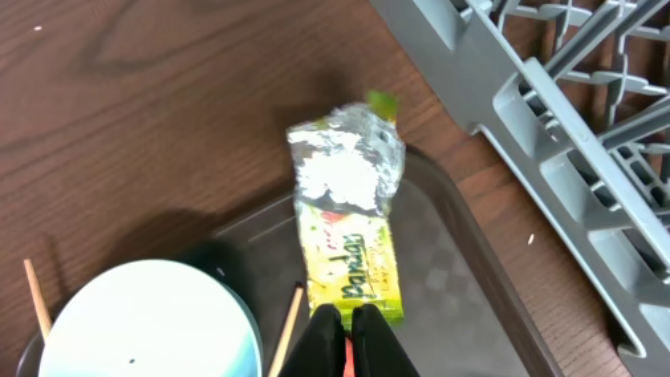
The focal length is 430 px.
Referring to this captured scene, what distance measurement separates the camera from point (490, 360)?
0.256 meters

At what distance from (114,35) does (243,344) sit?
23.7 centimetres

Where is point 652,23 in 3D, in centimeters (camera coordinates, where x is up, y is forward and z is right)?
(10.7, 26.7, 20.5)

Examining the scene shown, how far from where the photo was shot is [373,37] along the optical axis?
0.960 ft

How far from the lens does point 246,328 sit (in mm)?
267

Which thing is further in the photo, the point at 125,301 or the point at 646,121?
the point at 125,301

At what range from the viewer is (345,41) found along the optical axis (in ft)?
0.965

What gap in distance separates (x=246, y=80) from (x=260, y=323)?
16.2 centimetres

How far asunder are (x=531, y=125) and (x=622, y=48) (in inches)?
4.24

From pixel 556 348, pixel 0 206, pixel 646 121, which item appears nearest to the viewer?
pixel 646 121

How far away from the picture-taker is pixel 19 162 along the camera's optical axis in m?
0.306

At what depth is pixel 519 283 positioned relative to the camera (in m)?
0.261

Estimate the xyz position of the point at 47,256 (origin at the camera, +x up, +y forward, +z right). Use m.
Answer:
(-0.046, 0.294, -0.193)

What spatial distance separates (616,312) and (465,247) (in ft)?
0.279

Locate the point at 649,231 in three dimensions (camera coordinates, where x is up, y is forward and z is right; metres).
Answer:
(-0.017, 0.164, 0.123)

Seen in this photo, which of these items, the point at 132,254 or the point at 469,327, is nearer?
the point at 469,327

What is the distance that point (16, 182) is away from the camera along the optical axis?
0.304m

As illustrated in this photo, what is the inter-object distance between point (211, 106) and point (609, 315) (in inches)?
11.22

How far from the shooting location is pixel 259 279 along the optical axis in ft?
0.908

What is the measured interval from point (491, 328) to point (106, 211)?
26.0cm

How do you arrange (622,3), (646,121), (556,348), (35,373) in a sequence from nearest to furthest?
(622,3) → (646,121) → (556,348) → (35,373)

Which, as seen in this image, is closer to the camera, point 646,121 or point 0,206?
point 646,121

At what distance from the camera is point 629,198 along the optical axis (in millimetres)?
167
